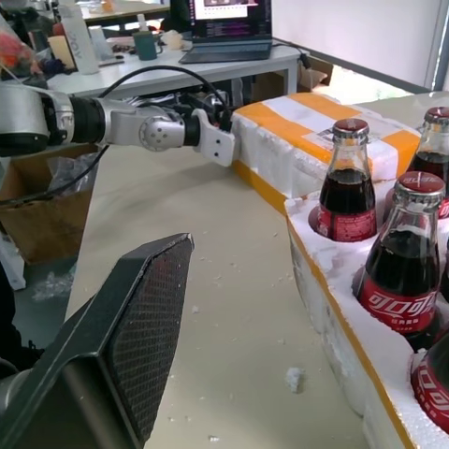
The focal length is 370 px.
The real width of the cola bottle at (346, 210) is roughly 3.7 cm.
At full length, the cola bottle at (346, 210) measures close to 9.9 cm.
The estimated depth of the cola bottle at (346, 210) from the camera is 30.2 cm.
